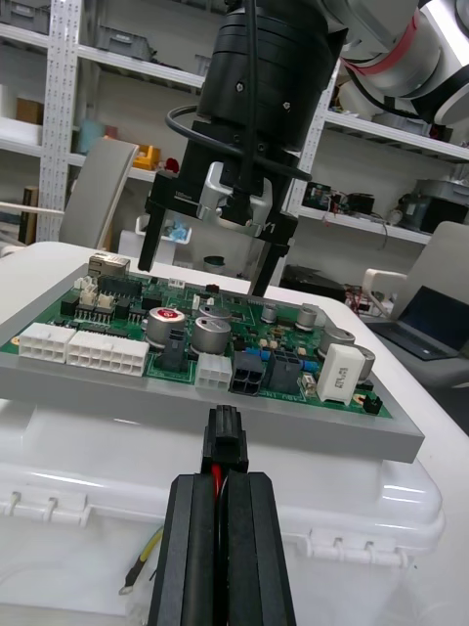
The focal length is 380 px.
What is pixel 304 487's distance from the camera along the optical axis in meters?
0.174

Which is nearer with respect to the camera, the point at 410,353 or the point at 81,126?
the point at 410,353

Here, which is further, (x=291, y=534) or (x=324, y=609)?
(x=324, y=609)

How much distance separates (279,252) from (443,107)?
0.270 metres

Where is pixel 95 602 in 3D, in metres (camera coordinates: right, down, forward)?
(-0.074, 0.157, 0.205)

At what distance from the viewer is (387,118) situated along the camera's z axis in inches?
100.72

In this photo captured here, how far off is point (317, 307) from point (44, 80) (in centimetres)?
303.9

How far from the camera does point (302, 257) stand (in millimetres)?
3098

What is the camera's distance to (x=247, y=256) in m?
3.121

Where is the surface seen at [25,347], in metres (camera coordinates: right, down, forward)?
(-0.086, 0.015, 0.159)

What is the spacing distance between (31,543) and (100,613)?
6.1cm

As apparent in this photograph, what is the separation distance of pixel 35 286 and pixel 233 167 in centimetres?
49.1

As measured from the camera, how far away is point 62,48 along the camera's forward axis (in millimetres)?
2146

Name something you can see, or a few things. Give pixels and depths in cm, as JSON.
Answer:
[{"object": "black connector", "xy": [249, 375], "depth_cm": 16.5}]

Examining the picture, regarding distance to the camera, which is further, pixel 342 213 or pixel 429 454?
pixel 342 213

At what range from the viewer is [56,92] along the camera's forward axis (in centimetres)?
222.2

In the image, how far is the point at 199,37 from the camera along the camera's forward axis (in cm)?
258.3

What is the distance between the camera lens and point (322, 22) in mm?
259
